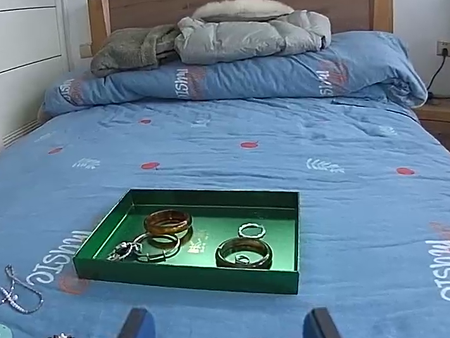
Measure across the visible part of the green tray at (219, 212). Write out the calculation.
Actual size: about 30.7 cm
Edge pixels: (88, 237), (297, 243)
Apparent size = sqrt((297 - 88)^2 + (243 - 237)^2) = 209 px
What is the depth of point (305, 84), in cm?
137.2
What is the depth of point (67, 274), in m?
0.512
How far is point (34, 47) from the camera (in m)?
1.698
